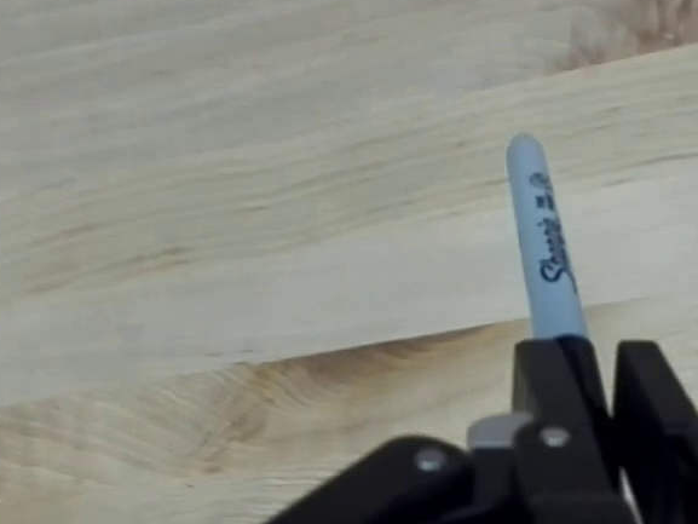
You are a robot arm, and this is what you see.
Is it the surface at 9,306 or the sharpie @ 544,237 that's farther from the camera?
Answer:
The surface at 9,306.
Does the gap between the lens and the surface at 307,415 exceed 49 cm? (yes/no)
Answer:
No.
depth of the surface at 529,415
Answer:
13.9 cm.
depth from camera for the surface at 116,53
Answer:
34.8 cm.
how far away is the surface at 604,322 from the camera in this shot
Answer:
32.2 cm.
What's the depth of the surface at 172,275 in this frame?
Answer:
35.8 cm.
